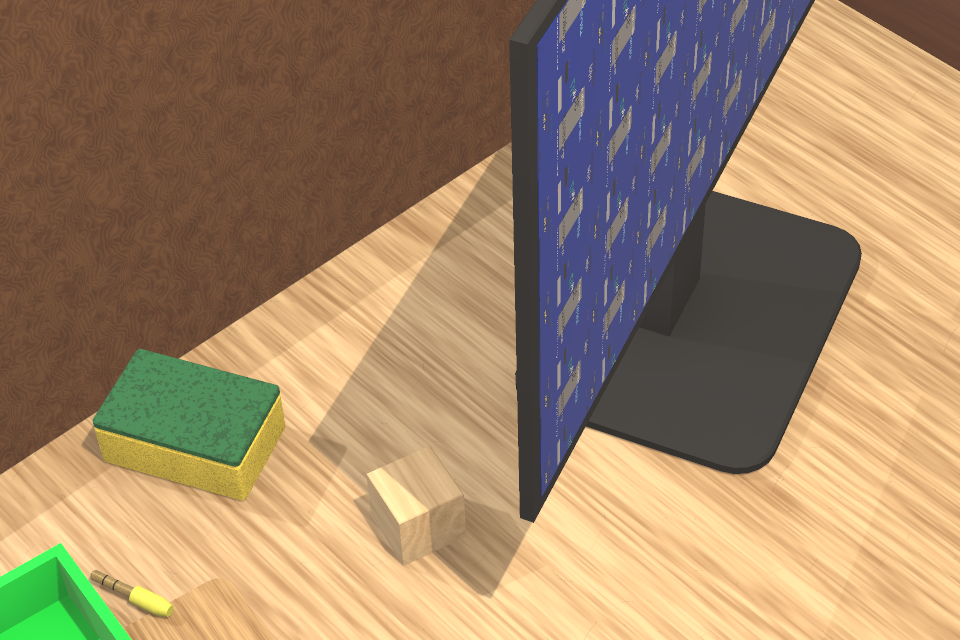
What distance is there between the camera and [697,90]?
108.1cm

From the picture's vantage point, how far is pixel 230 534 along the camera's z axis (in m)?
1.168

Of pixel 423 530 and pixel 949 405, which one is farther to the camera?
pixel 949 405

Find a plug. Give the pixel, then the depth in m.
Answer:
(135,594), 1.127 m

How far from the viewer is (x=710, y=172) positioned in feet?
3.845

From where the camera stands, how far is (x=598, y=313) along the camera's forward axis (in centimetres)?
102.5

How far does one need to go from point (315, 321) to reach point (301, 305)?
0.018m

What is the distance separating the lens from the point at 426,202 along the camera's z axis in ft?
4.436

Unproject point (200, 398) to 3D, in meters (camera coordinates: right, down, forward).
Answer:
(-0.168, 0.047, 1.188)

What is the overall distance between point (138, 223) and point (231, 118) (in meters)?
0.111

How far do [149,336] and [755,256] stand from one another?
1.904 ft

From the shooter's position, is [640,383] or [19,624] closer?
[19,624]

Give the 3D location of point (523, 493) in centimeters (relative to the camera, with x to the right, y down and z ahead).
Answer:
(2.2, 8.9, 101.7)

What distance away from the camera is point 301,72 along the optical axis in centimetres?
159.8

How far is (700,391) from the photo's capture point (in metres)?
1.219

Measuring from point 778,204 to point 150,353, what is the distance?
0.437 metres

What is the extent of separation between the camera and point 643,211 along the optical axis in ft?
3.442

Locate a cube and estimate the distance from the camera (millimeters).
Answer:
[416, 505], 1127 millimeters
